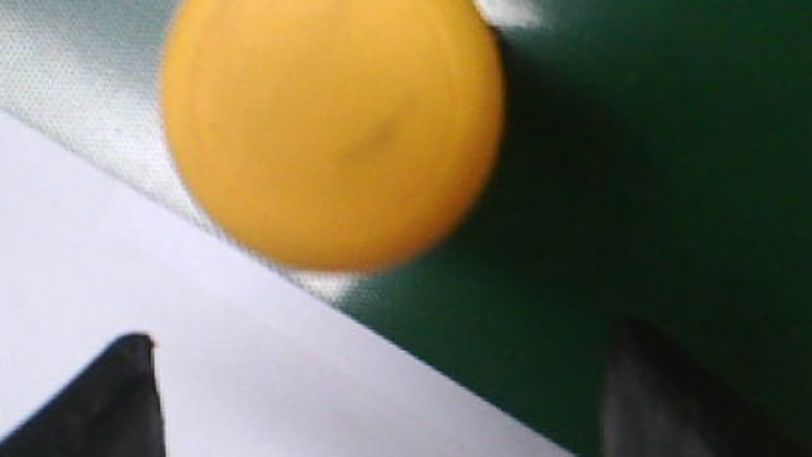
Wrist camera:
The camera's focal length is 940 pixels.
Robot, is the yellow button @ <334, 101> under 6 cm from your finger tips?
a: Yes b: No
-> a
